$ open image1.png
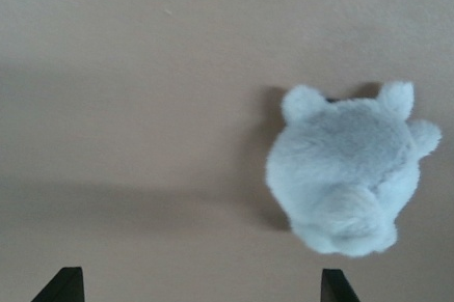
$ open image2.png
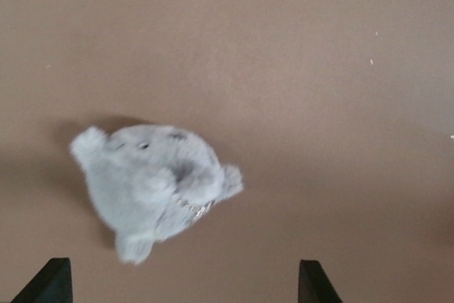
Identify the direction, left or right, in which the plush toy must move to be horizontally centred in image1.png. left
